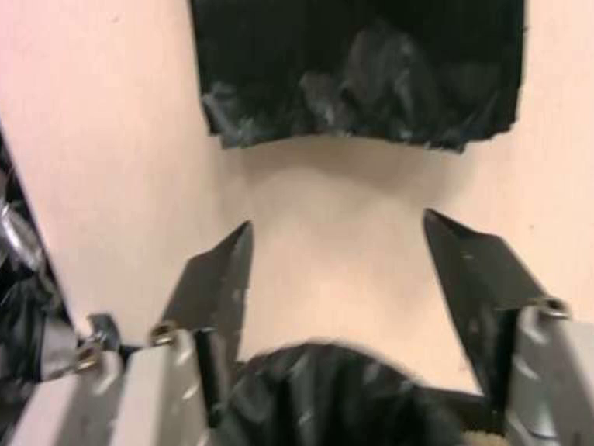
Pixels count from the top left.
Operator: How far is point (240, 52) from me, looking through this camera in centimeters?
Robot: 37.5
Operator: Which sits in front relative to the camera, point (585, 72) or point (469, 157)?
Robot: point (585, 72)
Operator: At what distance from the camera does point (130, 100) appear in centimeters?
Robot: 53.0
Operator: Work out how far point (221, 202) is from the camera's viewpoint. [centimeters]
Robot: 56.0
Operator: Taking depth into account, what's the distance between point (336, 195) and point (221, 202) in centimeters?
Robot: 17.6
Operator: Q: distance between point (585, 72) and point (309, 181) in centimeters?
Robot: 31.1
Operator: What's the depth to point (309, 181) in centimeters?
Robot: 49.9
